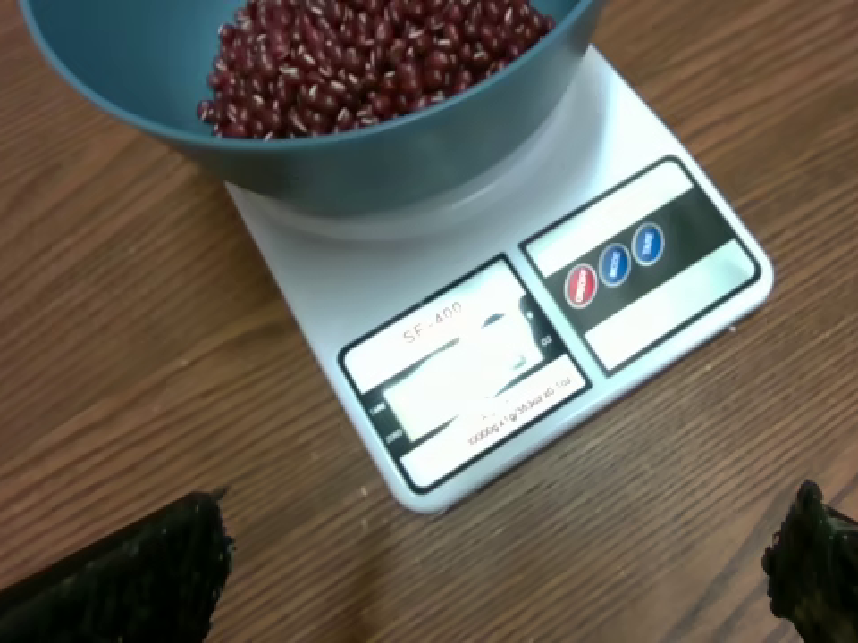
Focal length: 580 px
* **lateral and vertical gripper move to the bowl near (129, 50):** left 11.9 cm, up 7.0 cm
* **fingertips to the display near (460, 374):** 10.2 cm
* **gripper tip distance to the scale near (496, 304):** 11.3 cm
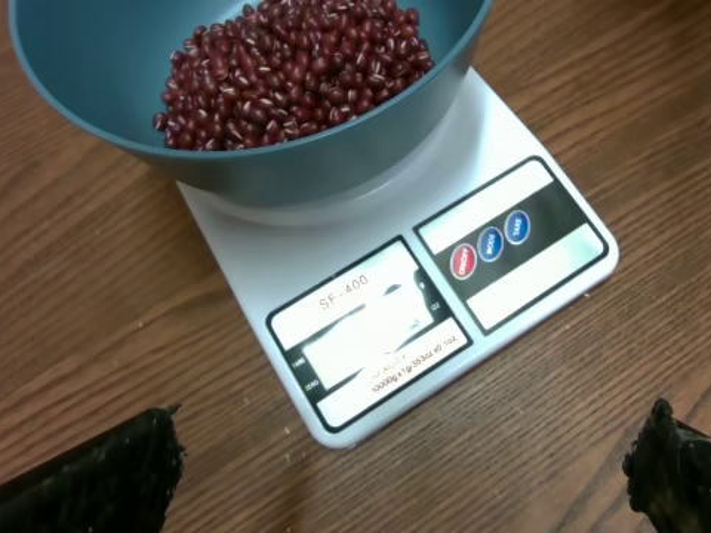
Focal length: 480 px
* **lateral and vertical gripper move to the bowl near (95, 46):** left 12.5 cm, up 6.8 cm
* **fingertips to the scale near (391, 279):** 11.3 cm
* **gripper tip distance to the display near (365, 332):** 10.5 cm
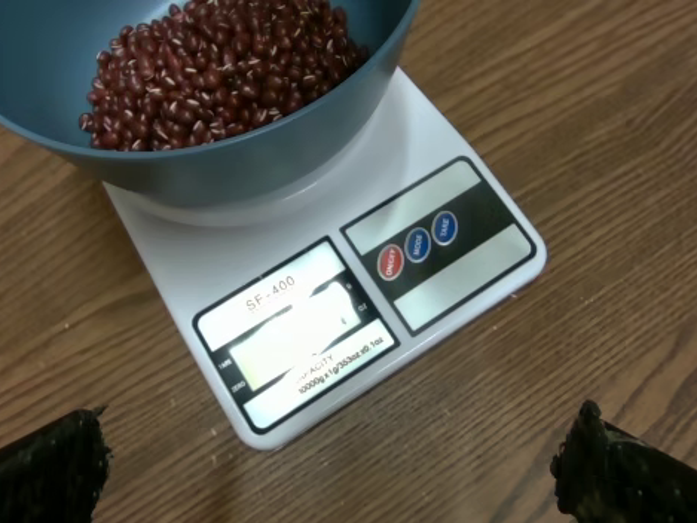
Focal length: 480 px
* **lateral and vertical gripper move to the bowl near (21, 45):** left 12.5 cm, up 6.9 cm
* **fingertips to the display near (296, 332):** 10.5 cm
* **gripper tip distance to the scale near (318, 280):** 11.3 cm
